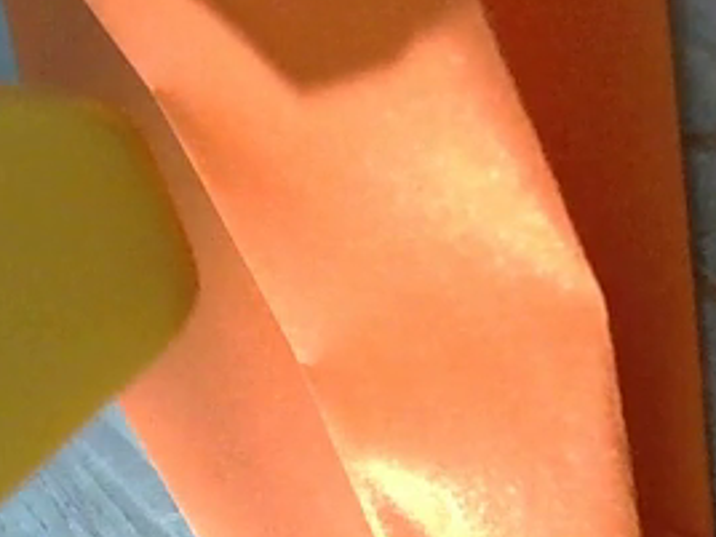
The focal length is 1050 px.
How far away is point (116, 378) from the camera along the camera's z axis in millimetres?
64

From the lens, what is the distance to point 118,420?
142 millimetres

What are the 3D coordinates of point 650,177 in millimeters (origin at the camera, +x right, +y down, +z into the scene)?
(18, -6, 64)

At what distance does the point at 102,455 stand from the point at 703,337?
0.346ft

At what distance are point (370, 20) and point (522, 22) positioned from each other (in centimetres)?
1.4

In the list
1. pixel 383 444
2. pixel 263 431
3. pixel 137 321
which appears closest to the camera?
pixel 137 321

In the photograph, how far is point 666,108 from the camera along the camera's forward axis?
0.202 feet

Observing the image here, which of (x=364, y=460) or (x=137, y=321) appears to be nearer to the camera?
(x=137, y=321)

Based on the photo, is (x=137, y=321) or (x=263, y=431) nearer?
(x=137, y=321)

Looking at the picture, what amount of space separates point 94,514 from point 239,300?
0.067 m

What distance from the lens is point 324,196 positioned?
0.287ft

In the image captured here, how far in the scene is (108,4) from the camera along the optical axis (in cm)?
10.8

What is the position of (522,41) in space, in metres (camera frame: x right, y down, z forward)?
(0.011, -0.015, 0.069)

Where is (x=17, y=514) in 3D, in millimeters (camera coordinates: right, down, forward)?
(-60, 44, 190)

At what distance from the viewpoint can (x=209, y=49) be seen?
0.308ft

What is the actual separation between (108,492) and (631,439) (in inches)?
3.96

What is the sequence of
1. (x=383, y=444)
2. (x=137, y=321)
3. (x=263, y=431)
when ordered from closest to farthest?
(x=137, y=321), (x=383, y=444), (x=263, y=431)

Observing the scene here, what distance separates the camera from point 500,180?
0.238ft

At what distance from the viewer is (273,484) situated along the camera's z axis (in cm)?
11.2

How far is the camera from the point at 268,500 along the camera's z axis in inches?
4.48
